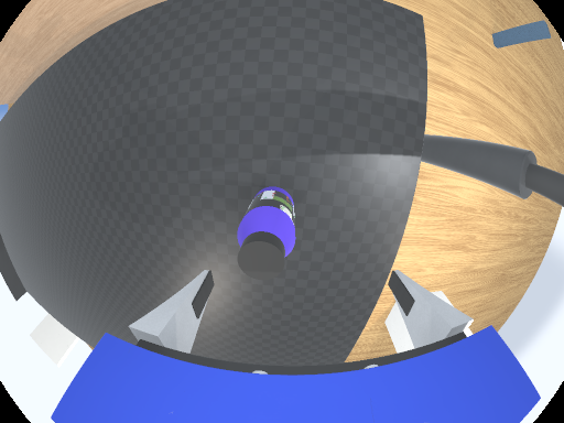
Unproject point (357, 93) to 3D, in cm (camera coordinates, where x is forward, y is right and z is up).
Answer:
(17.3, 7.6, 11.9)

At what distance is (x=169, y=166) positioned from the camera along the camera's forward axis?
8.14 inches

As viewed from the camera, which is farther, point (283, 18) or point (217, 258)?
point (217, 258)

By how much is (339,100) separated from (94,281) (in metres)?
0.56

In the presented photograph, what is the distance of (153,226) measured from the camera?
0.24 metres

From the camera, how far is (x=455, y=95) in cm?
80.1

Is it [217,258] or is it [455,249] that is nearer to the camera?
[217,258]

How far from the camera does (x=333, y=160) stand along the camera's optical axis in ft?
0.65

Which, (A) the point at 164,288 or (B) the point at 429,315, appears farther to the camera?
(A) the point at 164,288

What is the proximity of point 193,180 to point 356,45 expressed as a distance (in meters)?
0.23

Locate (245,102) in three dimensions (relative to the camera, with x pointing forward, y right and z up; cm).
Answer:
(18.1, -3.7, 10.8)

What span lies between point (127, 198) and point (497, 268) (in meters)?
2.84

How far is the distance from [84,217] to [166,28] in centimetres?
32.4

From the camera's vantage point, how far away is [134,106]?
179mm

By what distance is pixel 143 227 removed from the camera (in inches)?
9.34

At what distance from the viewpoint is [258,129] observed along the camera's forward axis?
191mm

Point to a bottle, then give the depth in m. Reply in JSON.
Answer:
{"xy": [267, 234], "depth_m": 0.129}

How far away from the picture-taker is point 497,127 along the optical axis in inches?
32.17
